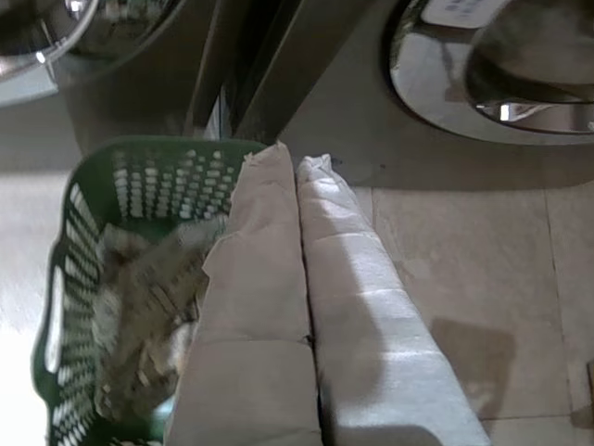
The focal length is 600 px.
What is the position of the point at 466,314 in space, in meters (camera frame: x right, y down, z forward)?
(0.296, 0.161, 1.111)

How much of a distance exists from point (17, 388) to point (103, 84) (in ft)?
1.664

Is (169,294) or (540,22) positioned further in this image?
(169,294)

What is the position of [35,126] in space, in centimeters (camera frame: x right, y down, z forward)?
(-34.2, -12.6, 75.8)

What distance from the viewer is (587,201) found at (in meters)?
1.219

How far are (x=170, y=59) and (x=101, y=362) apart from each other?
47.8cm

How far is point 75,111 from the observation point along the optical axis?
2.398 feet

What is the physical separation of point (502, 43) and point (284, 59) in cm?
21.4

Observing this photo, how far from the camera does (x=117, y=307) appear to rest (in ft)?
2.858

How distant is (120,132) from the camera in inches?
32.48

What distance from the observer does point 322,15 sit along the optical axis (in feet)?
1.818

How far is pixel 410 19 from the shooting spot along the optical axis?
1.748 ft

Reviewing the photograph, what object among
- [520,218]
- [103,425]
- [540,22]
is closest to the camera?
[540,22]

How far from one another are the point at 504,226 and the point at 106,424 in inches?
30.61

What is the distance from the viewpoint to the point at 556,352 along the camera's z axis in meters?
1.141

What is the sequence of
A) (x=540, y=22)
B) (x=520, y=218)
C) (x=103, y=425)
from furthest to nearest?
(x=520, y=218) > (x=103, y=425) > (x=540, y=22)

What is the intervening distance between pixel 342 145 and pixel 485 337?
1.566 feet

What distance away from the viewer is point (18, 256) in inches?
36.60

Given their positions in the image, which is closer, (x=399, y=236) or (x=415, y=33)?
(x=415, y=33)

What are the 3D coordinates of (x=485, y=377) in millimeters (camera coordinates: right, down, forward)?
(323, 267, 1096)

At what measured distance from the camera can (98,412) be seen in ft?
2.895

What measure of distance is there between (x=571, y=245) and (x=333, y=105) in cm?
67.9
